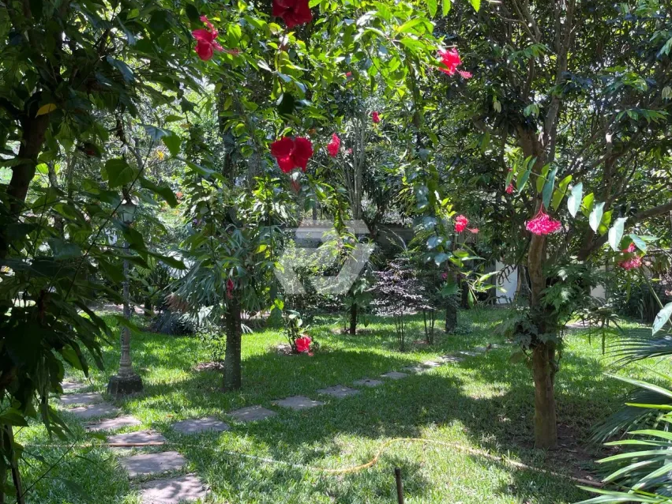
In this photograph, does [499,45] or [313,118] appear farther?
[499,45]

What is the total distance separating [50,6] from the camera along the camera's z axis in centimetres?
79

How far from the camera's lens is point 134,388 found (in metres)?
5.11

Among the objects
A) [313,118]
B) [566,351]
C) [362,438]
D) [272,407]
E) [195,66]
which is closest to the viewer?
[195,66]

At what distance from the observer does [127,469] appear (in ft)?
10.4

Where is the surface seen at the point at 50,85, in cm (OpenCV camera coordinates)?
(-45, -26, 82)

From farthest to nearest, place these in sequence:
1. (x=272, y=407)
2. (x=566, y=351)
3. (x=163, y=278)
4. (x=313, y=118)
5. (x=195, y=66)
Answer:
(x=163, y=278), (x=566, y=351), (x=272, y=407), (x=313, y=118), (x=195, y=66)

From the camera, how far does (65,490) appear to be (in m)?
2.88

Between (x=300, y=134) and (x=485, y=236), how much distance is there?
344 cm

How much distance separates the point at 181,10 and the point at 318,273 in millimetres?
6648

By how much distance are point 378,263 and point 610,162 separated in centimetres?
556

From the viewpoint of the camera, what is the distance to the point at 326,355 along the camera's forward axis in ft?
23.2

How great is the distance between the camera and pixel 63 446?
134 inches

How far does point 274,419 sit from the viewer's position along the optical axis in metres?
4.34

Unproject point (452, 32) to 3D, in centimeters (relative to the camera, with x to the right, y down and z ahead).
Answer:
(90, -170, 406)

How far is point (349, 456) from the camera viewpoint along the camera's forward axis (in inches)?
139

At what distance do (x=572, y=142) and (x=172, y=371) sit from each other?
4.89m

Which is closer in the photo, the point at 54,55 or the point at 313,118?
the point at 54,55

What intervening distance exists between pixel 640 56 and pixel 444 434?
306cm

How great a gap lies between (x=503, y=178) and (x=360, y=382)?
2.78m

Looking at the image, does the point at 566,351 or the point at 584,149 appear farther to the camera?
the point at 566,351

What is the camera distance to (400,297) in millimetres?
7599

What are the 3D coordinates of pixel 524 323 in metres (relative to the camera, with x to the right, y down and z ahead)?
(1.32, 0.50, 3.66)
